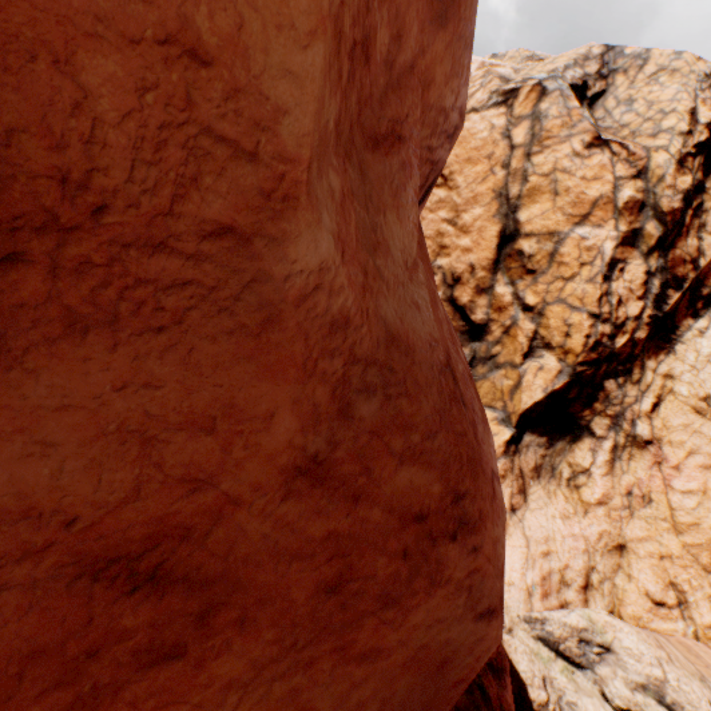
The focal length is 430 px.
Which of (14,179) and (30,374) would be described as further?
(30,374)

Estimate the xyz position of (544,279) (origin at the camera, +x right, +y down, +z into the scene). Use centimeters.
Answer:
(802, -323, 1806)

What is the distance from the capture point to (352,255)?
6.31 ft

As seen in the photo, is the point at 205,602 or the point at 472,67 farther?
the point at 472,67

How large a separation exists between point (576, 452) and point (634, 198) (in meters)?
10.9

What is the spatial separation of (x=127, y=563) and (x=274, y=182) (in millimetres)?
1349

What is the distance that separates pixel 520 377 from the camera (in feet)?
60.6

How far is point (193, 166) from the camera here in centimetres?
117

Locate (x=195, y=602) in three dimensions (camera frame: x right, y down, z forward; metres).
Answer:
(-0.61, 0.95, 1.67)

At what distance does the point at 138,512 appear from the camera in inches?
56.3

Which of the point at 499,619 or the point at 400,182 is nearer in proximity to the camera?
the point at 400,182

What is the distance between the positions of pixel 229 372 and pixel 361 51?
1.54 m

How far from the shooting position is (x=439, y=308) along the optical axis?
11.2ft

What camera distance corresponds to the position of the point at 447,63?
2.94 m

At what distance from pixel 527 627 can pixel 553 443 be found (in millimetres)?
7760

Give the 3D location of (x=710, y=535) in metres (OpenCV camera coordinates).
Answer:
(13.75, 6.94, 16.77)

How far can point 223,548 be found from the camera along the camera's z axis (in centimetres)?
170

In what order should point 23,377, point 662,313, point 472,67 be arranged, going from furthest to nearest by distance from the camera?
point 472,67
point 662,313
point 23,377

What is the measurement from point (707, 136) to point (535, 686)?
21.1 meters

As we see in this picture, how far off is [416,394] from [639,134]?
69.4ft

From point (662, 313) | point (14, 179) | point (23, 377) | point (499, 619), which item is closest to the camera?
point (14, 179)

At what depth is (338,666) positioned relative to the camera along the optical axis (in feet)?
7.53

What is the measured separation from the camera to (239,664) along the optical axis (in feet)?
6.18
